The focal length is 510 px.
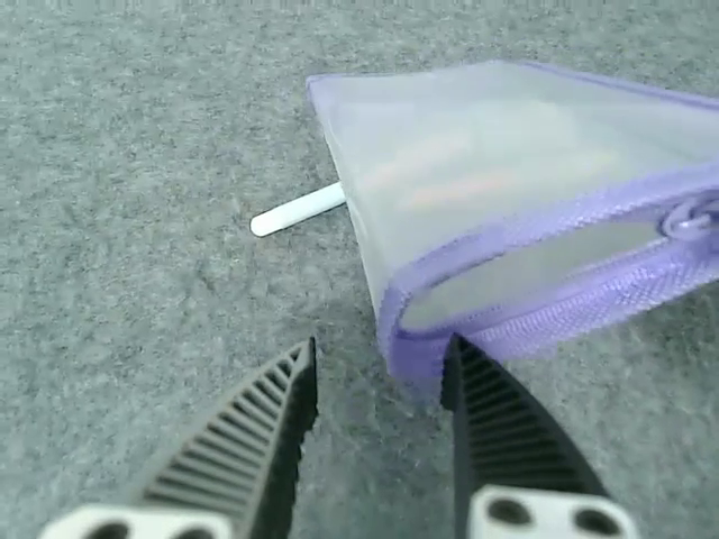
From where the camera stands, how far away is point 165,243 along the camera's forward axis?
10.53 inches

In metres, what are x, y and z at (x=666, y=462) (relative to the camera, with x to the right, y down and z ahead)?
(0.148, 0.093, 0.244)

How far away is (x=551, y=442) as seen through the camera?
0.291ft

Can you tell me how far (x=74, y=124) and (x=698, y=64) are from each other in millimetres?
422

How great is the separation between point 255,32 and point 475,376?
1.000 feet

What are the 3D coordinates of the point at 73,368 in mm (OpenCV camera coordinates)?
(-132, 47, 236)

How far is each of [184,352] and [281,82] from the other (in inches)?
7.07

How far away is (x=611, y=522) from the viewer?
6.9 centimetres

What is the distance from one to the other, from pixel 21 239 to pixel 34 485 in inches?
4.79

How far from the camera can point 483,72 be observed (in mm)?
332

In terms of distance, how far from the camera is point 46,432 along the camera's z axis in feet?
0.732

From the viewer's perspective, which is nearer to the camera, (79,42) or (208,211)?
(208,211)

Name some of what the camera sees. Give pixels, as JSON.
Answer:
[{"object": "pouch", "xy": [528, 191]}]

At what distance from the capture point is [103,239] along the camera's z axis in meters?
0.265

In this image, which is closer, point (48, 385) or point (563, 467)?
point (563, 467)

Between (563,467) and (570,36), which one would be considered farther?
(570,36)

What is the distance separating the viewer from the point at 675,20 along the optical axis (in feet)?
1.266

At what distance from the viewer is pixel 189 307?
254 mm
